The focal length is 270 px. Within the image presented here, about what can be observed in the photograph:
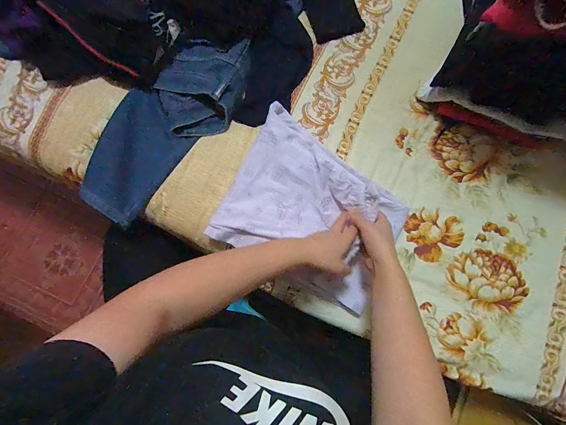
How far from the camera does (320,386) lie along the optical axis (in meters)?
0.498

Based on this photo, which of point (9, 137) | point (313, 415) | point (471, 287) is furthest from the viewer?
point (9, 137)

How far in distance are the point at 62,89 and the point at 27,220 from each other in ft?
2.314

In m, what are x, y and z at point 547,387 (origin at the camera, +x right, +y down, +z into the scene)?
(0.470, 0.311, 0.484)

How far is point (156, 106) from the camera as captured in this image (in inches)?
22.52

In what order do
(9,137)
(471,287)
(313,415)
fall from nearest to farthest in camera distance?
(313,415) → (471,287) → (9,137)

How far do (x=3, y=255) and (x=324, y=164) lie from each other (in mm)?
1293

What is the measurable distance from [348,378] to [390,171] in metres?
0.405

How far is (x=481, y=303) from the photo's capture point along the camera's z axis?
0.518m

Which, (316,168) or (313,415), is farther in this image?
(316,168)

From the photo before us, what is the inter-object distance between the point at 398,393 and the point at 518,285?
0.390 meters

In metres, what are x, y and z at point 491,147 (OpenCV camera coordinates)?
(0.445, -0.139, 0.582)

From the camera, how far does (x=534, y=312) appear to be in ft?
1.674

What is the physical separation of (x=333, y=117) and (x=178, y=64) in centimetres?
34.7

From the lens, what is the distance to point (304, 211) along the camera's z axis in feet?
1.732

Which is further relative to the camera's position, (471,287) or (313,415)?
(471,287)

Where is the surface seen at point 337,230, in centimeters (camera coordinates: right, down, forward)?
(9.3, 3.1, 46.0)

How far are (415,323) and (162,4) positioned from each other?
0.697 meters

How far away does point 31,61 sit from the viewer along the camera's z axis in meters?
0.598

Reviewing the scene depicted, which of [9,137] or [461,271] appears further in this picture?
[9,137]

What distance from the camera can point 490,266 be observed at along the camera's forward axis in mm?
526

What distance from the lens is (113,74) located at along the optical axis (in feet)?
1.919

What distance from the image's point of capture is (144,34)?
0.549 metres
